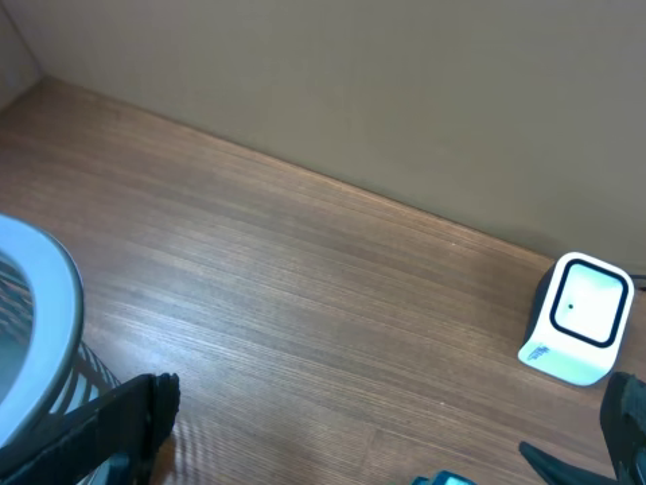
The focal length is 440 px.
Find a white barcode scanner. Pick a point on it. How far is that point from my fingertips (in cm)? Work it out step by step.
Where the fingertips would meet: pixel (381, 397), depth ≈ 9.5 cm
White barcode scanner: pixel (583, 295), depth ≈ 47.4 cm
Forward = object depth - fingertip depth = 47.4 - 9.5 = 37.9 cm
Right of the fingertips ≈ 21.6 cm
Down from the fingertips ≈ 2.3 cm
Distance = sqrt(forward^2 + right^2 + down^2) = sqrt(37.9^2 + 21.6^2 + 2.3^2) = 43.7 cm
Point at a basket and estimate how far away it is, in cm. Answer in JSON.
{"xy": [30, 372], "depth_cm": 18.0}
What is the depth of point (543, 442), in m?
0.462
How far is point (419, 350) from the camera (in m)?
0.499
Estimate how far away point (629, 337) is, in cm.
54.1
